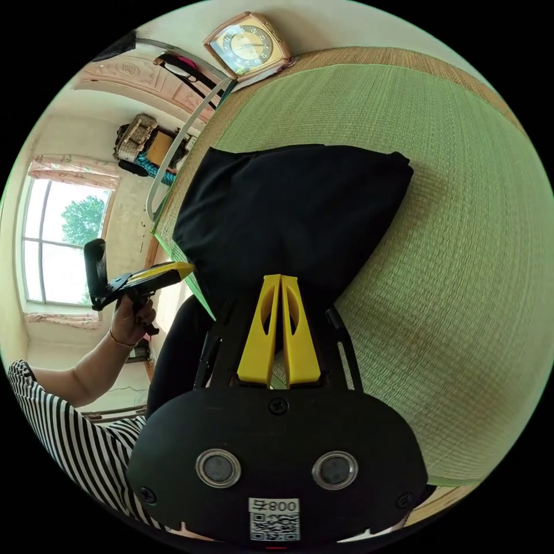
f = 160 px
camera to the spot at pixel <247, 372> distance pls
Give it in inches. 2.4 inches
So which is further, the spot at pixel <143, 221> or the spot at pixel <194, 238>? The spot at pixel <143, 221>
Is the spot at pixel <312, 160> less than 16 inches away from where the picture was taken? (Y/N) Y
Which one is deeper in the image, the spot at pixel <158, 381> or the spot at pixel <411, 365>? The spot at pixel <158, 381>
Camera-to-spot at pixel <161, 306> range, in inches? 85.3 inches
